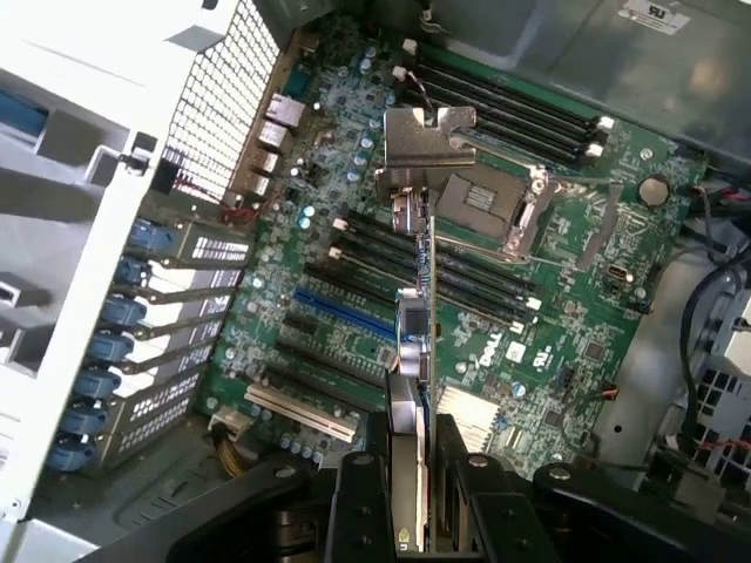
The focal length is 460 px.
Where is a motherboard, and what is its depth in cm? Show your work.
Pixel: (538, 325)
Edge pixels: (258, 209), (626, 352)
Size in pixels = sqrt((626 - 258)^2 + (352 - 209)^2) = 395 px
Physical size ≈ 28.8 cm
Distance = focal length * physical size / size in pixels = 460 * 28.8 / 395 = 33.5 cm
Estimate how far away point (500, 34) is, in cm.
29.7
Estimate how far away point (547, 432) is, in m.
0.338
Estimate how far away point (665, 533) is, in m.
0.079
